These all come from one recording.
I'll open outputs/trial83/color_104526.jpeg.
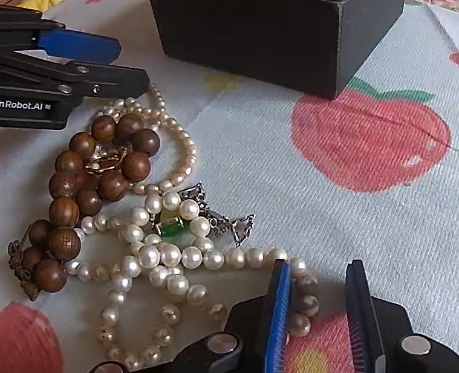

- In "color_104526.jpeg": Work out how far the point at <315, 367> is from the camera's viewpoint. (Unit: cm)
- about 10.8 cm
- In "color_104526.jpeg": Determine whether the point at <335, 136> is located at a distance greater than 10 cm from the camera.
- yep
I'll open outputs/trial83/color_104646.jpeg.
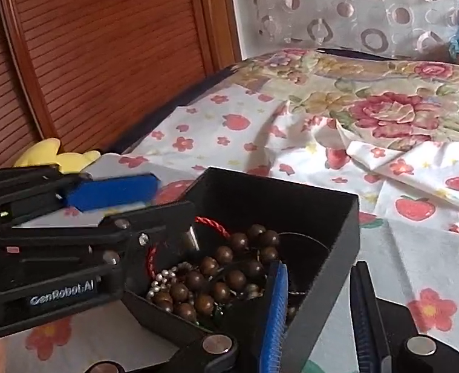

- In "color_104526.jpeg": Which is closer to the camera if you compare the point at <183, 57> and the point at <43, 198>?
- the point at <43, 198>
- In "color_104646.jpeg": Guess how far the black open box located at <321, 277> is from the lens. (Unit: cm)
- about 19.7 cm
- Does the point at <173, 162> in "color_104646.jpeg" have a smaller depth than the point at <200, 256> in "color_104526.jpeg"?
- nope
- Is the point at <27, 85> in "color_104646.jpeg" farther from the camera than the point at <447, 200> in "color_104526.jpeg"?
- yep
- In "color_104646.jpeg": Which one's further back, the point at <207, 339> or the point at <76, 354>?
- the point at <76, 354>
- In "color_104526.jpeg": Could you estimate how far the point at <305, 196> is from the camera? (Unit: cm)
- about 15.1 cm
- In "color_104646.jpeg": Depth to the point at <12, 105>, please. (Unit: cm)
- about 83.5 cm
